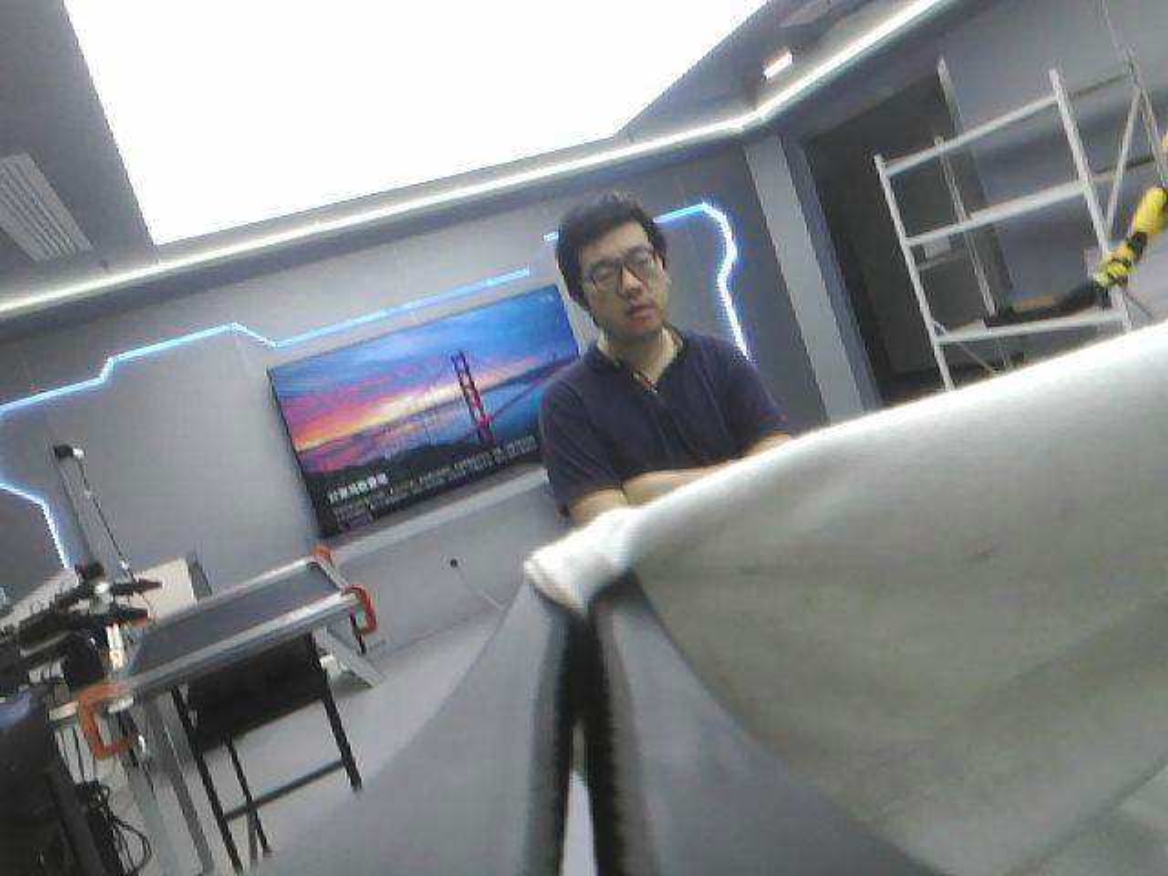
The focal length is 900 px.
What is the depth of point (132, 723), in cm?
240.6
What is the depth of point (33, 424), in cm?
481.1
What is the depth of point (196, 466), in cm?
503.3
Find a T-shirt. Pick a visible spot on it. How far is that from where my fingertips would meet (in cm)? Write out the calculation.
Where the fingertips would meet: pixel (588, 630), depth: about 12.0 cm
T-shirt: pixel (610, 429), depth: about 159.9 cm
Ahead = object depth - fingertip depth = 159.9 - 12.0 = 147.9 cm
Right of the fingertips: about 5.8 cm
Down from the fingertips: about 3.3 cm
Total distance = sqrt(ahead^2 + right^2 + down^2) = sqrt(147.9^2 + 5.8^2 + 3.3^2) = 148.1 cm
